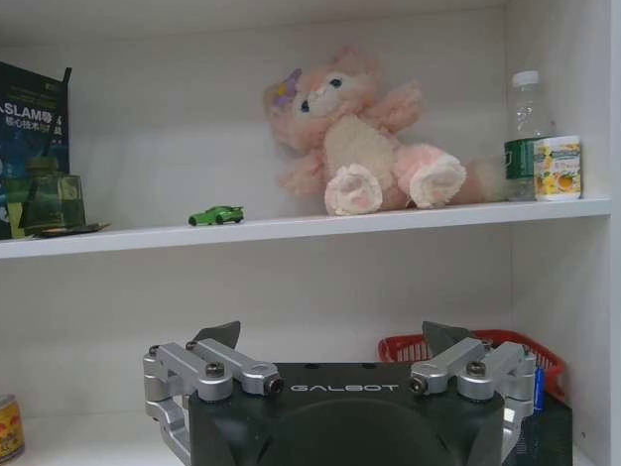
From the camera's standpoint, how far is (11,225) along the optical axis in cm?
57.4

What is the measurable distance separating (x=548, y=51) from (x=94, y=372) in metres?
0.916

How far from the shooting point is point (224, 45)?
2.191 ft

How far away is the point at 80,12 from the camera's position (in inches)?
22.59

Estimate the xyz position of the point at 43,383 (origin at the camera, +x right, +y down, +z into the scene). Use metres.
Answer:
(-0.503, 0.283, 0.726)

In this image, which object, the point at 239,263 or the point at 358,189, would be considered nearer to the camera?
the point at 358,189

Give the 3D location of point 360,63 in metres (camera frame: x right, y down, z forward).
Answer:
(0.078, -0.263, 0.608)

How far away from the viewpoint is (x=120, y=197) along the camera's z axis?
694 millimetres

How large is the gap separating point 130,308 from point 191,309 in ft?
0.373

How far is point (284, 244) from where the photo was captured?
694mm

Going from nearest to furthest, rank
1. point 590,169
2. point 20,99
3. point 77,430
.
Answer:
point 590,169 < point 20,99 < point 77,430

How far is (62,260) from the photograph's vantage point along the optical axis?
27.72 inches

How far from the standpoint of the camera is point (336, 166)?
57.8cm

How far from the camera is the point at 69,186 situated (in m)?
0.580

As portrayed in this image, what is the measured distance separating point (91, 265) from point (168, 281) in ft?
0.466

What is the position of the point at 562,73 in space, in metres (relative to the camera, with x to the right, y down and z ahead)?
(0.335, -0.211, 0.516)

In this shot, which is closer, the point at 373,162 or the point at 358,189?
the point at 358,189

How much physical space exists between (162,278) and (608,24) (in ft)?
2.391

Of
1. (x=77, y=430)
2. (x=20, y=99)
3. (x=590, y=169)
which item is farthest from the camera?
(x=77, y=430)

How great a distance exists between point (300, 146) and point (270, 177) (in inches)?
3.64

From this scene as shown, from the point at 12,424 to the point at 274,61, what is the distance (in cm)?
71.9

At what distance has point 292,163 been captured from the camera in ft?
2.026
